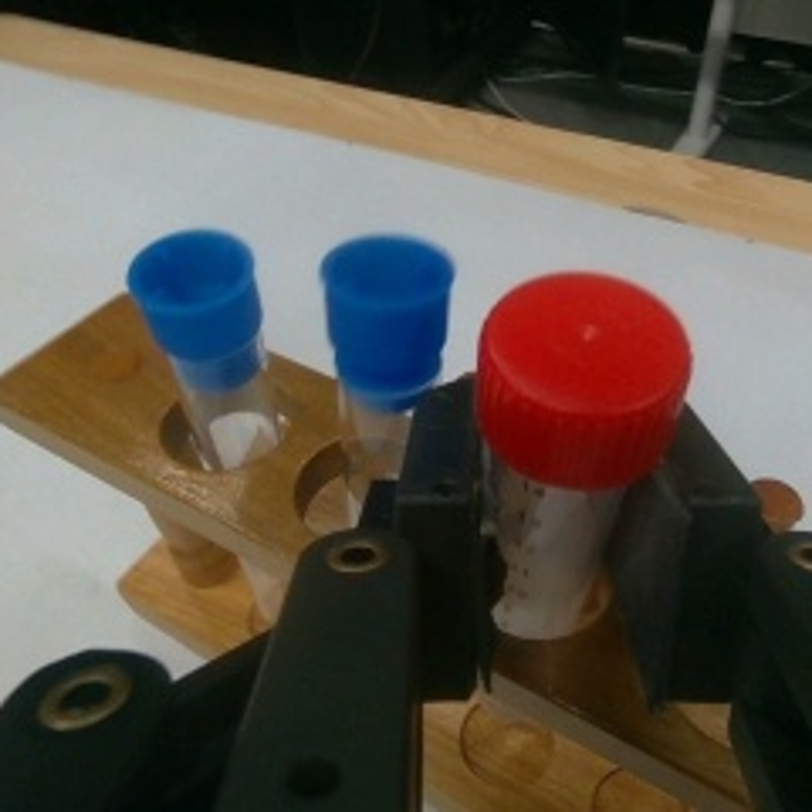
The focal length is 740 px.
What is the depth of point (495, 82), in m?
1.858
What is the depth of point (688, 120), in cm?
170.2
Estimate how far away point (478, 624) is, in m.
0.075
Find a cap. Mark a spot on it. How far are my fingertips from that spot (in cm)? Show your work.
Where the fingertips would meet: pixel (530, 461), depth ≈ 11.2 cm
Cap: pixel (387, 272), depth ≈ 9.1 cm
Forward = object depth - fingertip depth = 9.1 - 11.2 = -2.1 cm
Right of the fingertips ≈ -1.9 cm
Down from the fingertips ≈ -2.5 cm
Total distance = sqrt(forward^2 + right^2 + down^2) = sqrt((-2.1)^2 + (-1.9)^2 + (-2.5)^2) = 3.8 cm
